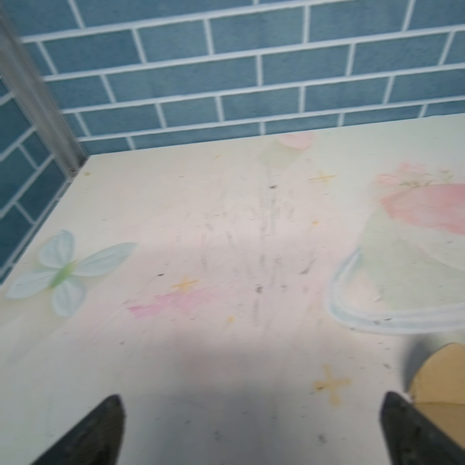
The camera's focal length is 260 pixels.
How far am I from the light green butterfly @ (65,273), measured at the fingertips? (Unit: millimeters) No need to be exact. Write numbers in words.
two hundred forty-six millimetres
